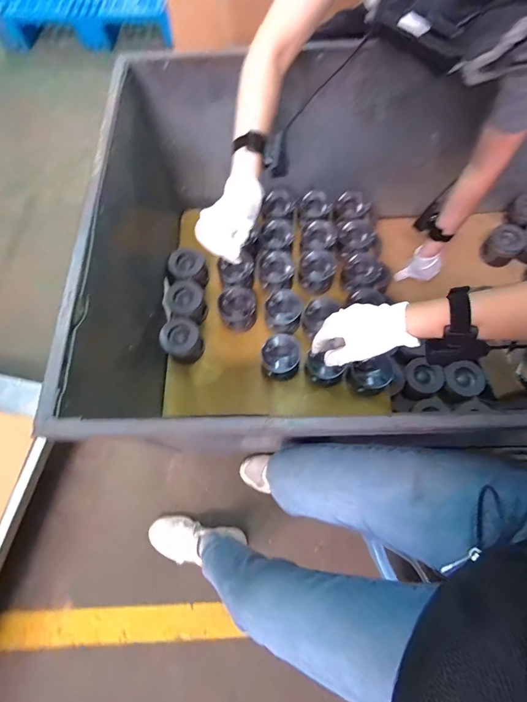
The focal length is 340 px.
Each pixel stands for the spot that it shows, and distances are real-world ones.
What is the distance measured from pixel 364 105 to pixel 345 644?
1.006 m

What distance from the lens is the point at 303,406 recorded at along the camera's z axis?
79.1 cm

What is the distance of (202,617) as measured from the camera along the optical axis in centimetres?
91.1

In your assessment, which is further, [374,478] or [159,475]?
[159,475]

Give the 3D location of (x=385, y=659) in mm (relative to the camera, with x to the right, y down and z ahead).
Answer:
(157, 398, 440)

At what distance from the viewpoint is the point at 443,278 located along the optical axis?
3.436ft

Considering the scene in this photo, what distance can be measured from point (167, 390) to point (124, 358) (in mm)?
135

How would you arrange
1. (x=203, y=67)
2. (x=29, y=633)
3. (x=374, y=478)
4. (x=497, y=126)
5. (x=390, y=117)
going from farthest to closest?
(x=29, y=633) > (x=390, y=117) > (x=203, y=67) > (x=497, y=126) > (x=374, y=478)

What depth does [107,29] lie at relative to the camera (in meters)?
1.648

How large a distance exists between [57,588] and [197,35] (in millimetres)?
1706

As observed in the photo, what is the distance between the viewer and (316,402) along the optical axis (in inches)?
31.15

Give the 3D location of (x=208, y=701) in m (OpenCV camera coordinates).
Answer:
(-0.137, 0.876, 0.855)

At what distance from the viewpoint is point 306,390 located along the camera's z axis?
79.1 centimetres

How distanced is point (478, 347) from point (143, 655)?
3.528ft

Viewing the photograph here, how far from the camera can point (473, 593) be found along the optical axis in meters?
0.300

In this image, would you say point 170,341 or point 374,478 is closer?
point 374,478

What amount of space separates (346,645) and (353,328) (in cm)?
41.9

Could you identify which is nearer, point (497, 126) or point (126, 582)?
point (497, 126)

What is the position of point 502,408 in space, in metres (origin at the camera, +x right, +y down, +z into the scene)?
(0.542, 0.130, 0.776)

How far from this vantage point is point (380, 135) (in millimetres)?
836

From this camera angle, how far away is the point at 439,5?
346 mm

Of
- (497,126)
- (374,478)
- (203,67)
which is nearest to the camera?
(374,478)

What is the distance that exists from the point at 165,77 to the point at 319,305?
1.847ft
